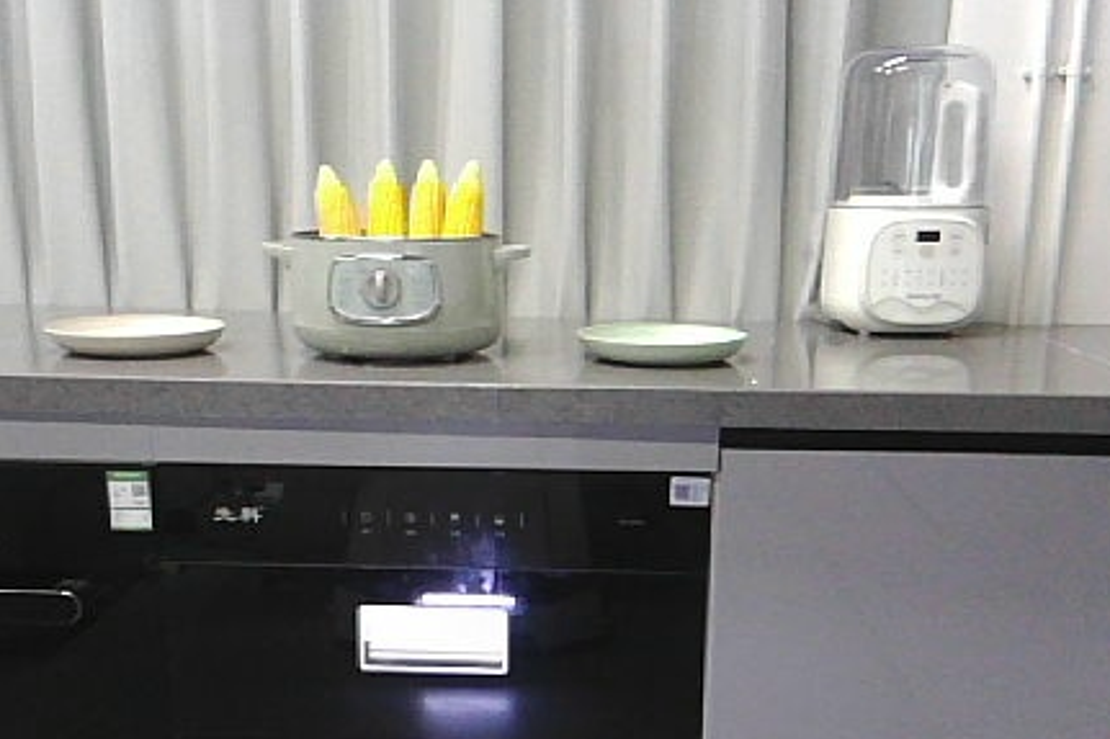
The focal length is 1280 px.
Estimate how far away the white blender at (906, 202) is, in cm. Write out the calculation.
True size ≈ 36.2 cm
Opposite edges: (897, 331), (919, 48)
Apparent size = √((919 - 897)² + (331 - 48)²) = 284 px
Depth = focal length · true size / apparent size = 1280 · 36.2 / 284 = 163.2 cm
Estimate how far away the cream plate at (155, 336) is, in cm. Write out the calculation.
True size ≈ 17.9 cm
Opposite edges: (50, 336), (217, 336)
Apparent size = 217 - 50 = 167 px
Depth = focal length · true size / apparent size = 1280 · 17.9 / 167 = 137.2 cm
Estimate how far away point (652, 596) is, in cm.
136.1
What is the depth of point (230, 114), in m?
1.838
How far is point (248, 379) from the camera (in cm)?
131.2
